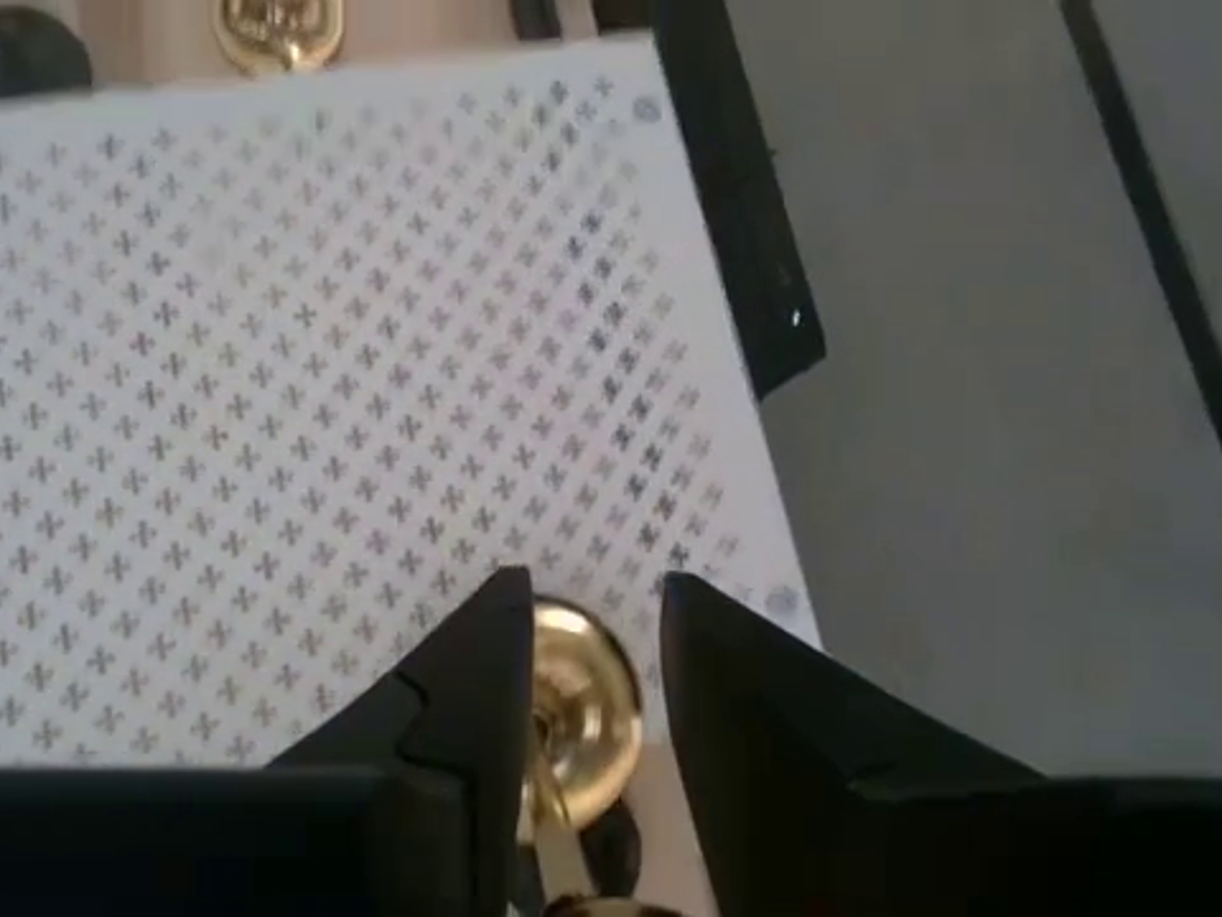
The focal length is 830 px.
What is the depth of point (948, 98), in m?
1.51
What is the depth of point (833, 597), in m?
1.31
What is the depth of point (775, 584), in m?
0.26
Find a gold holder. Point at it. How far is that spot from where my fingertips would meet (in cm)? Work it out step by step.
Where the fingertips would meet: at (599, 604), depth ≈ 10.9 cm
Gold holder: at (278, 36), depth ≈ 42.7 cm
Forward = object depth - fingertip depth = 42.7 - 10.9 = 31.8 cm
Right of the fingertips ≈ -13.4 cm
Down from the fingertips ≈ -23.8 cm
Total distance = √(forward² + right² + down²) = √(31.8² + (-13.4)² + (-23.8)²) = 41.9 cm
